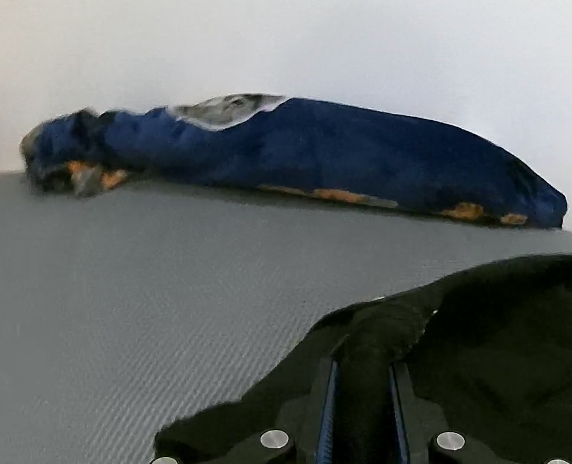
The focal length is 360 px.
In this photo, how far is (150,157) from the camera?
387mm

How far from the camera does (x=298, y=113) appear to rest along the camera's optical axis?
0.40 meters

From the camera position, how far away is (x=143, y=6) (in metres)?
0.37

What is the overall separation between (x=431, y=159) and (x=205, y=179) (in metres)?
0.28

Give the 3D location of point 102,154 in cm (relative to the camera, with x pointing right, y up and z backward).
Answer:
(-21.8, 9.4, -38.0)

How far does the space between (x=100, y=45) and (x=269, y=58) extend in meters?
0.23

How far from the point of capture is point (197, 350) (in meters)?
0.25

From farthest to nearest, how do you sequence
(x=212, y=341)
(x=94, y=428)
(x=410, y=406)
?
(x=212, y=341) → (x=94, y=428) → (x=410, y=406)

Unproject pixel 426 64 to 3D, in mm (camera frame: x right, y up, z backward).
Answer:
(180, 237, -432)

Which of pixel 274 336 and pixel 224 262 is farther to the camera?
pixel 224 262

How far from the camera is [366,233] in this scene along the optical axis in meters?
0.40

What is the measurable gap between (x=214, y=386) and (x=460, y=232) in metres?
0.37

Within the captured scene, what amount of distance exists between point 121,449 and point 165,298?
0.13 metres

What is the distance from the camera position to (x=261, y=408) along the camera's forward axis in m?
0.14

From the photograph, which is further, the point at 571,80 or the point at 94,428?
the point at 571,80

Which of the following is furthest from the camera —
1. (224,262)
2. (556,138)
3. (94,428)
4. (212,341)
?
(556,138)

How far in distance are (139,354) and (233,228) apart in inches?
6.68

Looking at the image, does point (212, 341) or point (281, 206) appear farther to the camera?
point (281, 206)

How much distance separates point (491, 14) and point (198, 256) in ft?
1.62

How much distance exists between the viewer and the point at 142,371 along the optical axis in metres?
0.23

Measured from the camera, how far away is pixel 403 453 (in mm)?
66

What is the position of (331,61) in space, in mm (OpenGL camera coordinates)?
(49, 223, -431)

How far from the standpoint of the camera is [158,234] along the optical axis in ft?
1.14
